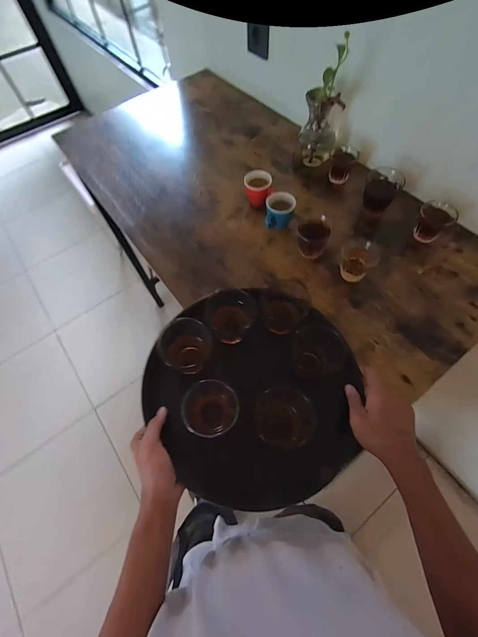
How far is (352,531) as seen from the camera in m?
1.01

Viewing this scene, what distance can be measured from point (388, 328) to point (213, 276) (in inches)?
13.99

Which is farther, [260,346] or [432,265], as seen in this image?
[432,265]

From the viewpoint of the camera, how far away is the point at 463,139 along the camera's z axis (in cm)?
56.1

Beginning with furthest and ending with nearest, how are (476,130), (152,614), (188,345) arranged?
(476,130) → (188,345) → (152,614)

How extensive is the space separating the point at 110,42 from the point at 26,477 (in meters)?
2.57

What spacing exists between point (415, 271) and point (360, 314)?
0.512 ft

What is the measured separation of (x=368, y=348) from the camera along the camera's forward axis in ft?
1.69

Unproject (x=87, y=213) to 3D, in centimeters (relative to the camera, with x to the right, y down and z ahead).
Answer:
(-107.5, -74.3, 203.9)

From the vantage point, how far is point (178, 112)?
1.22 meters

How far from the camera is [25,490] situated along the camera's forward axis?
1.40 meters

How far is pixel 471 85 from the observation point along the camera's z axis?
52.1 cm

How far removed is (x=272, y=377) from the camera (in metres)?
0.48

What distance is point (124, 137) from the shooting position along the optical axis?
2.841ft

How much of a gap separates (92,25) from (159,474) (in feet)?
8.76

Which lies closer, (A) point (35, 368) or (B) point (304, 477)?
(B) point (304, 477)

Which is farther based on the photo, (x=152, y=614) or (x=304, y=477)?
(x=304, y=477)

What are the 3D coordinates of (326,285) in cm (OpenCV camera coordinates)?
(17.6, -6.6, 58.0)

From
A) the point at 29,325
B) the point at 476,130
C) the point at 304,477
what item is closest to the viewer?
the point at 304,477

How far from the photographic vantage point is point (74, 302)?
203.3 cm

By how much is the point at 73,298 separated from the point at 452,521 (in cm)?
223.6

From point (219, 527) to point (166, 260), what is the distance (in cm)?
53.7

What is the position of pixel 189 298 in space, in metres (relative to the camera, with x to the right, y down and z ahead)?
(-0.098, -0.039, 0.571)
